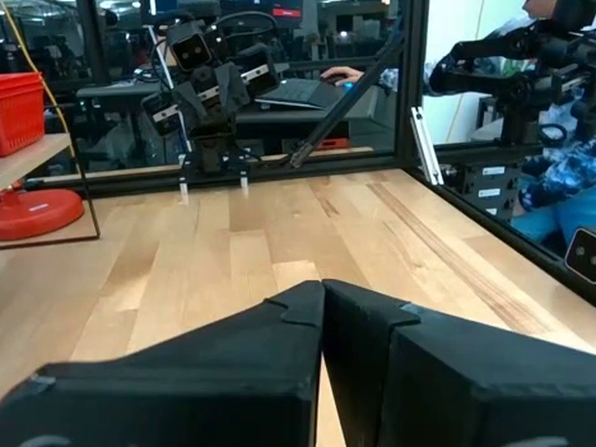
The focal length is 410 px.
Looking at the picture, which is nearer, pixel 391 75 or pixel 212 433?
pixel 212 433

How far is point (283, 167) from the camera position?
86.2cm

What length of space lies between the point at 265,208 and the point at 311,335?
67.6 cm

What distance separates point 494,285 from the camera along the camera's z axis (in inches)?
18.57

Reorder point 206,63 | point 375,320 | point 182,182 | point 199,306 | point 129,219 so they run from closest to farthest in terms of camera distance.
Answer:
point 375,320, point 199,306, point 206,63, point 129,219, point 182,182

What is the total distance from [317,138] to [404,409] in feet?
2.64

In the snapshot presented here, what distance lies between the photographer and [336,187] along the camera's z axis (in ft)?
2.69

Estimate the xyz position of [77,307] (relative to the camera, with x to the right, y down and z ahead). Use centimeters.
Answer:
(-24.9, 9.5, 45.2)

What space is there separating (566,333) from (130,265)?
50.5 centimetres

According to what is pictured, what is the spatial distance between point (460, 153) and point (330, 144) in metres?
0.37

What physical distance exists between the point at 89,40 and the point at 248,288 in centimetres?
125.5

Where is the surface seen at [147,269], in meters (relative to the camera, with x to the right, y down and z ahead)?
(-0.200, 0.061, 0.536)

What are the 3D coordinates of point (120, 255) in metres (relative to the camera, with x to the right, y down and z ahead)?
(-0.254, 0.046, 0.579)

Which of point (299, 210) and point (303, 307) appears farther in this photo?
point (299, 210)

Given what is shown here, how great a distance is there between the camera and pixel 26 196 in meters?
0.74

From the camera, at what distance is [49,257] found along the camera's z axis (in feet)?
1.89

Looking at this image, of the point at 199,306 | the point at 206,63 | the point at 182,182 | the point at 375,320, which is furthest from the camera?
the point at 182,182

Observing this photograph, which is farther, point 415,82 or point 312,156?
point 312,156

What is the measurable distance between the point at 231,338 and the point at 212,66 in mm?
598

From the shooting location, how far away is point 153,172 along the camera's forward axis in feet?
2.96

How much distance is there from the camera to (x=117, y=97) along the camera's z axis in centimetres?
133.9

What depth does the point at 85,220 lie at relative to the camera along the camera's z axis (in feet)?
2.33

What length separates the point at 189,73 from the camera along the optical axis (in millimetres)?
599
